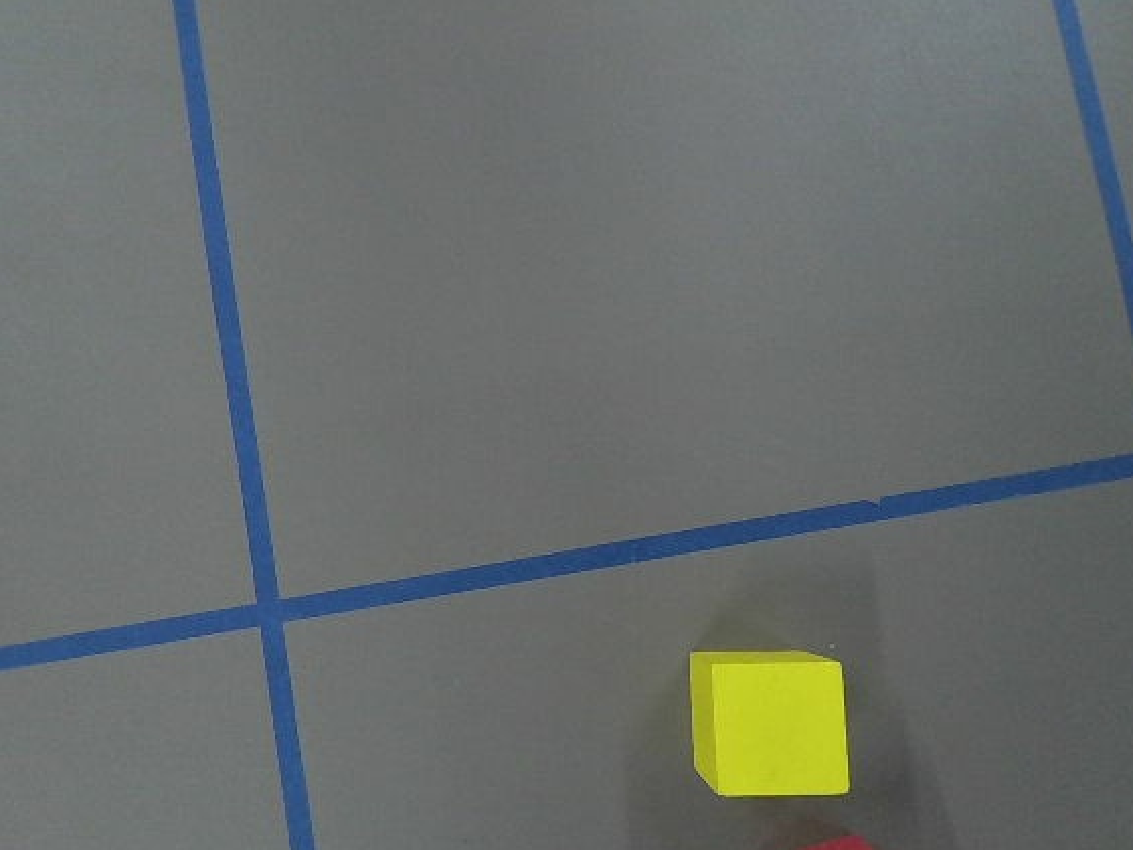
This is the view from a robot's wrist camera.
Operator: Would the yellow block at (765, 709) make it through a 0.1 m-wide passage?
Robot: Yes.
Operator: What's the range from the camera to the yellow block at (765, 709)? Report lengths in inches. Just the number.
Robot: 13.9
